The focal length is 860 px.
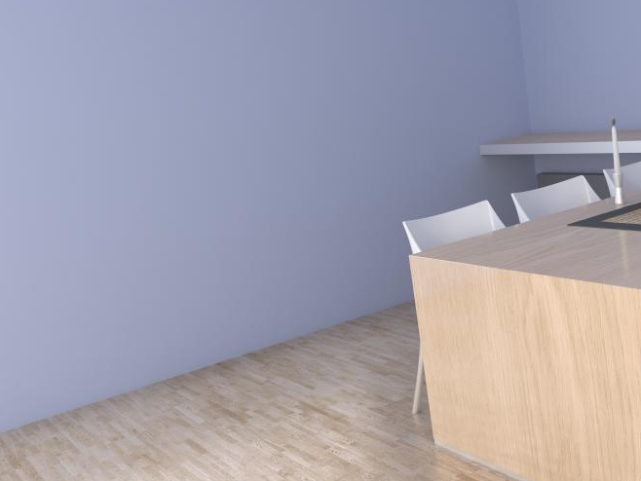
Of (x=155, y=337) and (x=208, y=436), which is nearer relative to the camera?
(x=208, y=436)

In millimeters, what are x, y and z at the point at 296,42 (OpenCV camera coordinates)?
(-128, -1074, 4686)

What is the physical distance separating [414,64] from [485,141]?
72 centimetres

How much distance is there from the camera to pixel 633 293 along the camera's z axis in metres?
2.22

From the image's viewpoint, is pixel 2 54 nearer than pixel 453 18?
Yes

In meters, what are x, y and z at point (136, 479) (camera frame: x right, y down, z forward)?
(-0.69, 0.90, 3.29)

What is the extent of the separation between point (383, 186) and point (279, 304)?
0.94m

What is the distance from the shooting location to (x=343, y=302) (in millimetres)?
4966

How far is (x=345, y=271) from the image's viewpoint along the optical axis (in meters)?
4.96

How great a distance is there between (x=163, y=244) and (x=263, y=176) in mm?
660

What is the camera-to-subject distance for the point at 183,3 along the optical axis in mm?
4341

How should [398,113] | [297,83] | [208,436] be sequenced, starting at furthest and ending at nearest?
[398,113]
[297,83]
[208,436]

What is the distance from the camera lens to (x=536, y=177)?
5.69 metres

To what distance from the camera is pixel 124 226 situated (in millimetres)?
4272

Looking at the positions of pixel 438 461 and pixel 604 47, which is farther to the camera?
pixel 604 47

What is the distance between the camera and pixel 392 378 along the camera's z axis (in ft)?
12.9

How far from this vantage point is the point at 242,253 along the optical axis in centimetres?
461

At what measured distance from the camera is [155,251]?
4.36m

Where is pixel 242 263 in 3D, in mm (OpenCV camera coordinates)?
(-416, 122, 4617)

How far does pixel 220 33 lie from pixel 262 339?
1.63 m

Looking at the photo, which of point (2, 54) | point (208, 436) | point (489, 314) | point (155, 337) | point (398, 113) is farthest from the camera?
point (398, 113)

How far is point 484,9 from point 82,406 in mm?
3320

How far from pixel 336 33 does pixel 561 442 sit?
291 centimetres
